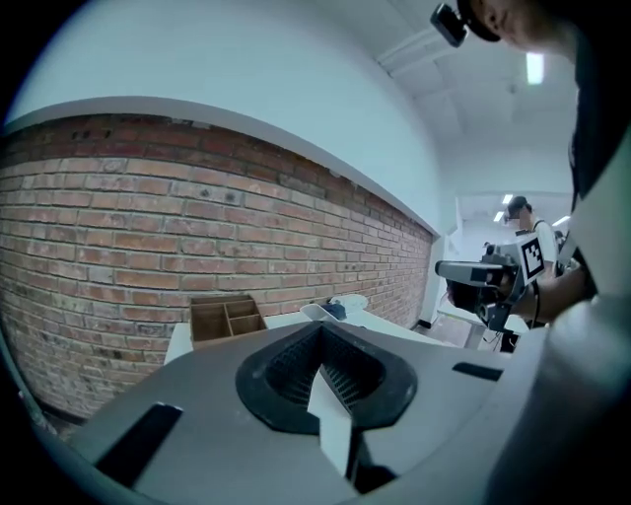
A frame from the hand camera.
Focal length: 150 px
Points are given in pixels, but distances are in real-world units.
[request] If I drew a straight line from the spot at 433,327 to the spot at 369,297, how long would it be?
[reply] 1.855 m
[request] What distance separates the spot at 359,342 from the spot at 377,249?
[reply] 0.959 m
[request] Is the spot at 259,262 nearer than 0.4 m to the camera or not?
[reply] no
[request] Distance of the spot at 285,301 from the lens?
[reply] 0.597 m
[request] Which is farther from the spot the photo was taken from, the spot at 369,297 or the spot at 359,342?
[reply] the spot at 369,297
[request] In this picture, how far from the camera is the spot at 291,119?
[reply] 0.396 m
